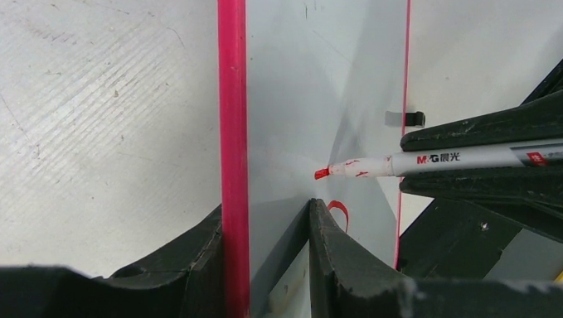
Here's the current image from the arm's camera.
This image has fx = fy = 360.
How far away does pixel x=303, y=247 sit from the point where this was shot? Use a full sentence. The photo places pixel x=303, y=247 at a depth of 5.6 inches.
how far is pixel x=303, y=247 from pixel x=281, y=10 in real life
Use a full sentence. A string stretched from pixel x=281, y=10 to pixel x=303, y=247 would measure 3.5 inches.
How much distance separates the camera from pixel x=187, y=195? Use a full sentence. Seen from the camera, pixel x=187, y=195 lies at a depth of 11.9 inches.
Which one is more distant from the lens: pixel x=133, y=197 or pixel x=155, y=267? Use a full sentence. Out of pixel x=133, y=197 and pixel x=155, y=267, the one further from the camera is pixel x=133, y=197.
